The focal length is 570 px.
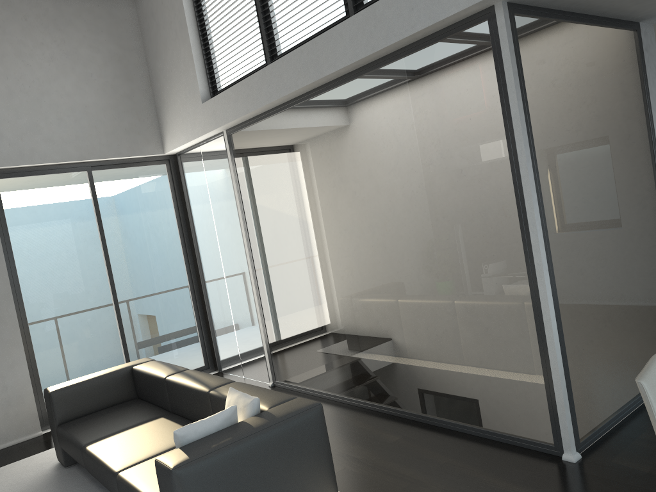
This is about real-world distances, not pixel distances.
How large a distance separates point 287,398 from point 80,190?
4.04 metres

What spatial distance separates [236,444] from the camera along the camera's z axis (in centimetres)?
284

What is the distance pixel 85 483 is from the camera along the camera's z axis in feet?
14.0

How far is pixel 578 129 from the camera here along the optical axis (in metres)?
3.66

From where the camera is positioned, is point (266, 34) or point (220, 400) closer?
point (220, 400)

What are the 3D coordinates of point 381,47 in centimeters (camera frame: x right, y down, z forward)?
(35, -132, 377)

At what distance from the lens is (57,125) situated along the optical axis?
19.7 feet

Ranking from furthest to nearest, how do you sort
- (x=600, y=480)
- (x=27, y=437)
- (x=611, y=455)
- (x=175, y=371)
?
(x=27, y=437) → (x=175, y=371) → (x=611, y=455) → (x=600, y=480)

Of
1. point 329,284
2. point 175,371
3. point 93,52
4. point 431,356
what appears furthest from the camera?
point 93,52

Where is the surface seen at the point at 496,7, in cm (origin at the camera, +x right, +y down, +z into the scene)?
(96, -136, 324)

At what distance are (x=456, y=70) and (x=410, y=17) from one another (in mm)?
436

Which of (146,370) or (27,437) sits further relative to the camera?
(27,437)

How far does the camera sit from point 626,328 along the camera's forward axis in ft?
12.8

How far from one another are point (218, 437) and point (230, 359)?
3827 mm

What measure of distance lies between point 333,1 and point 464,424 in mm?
3242

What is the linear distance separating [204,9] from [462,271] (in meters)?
3.88

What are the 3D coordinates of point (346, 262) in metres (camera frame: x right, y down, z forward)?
(0.16, 0.14, 4.68)

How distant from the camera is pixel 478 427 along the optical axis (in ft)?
12.8

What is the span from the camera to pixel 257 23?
5.08 meters

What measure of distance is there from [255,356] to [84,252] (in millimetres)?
2180

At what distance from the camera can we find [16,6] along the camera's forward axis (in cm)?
581

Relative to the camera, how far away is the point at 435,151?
3.77 meters
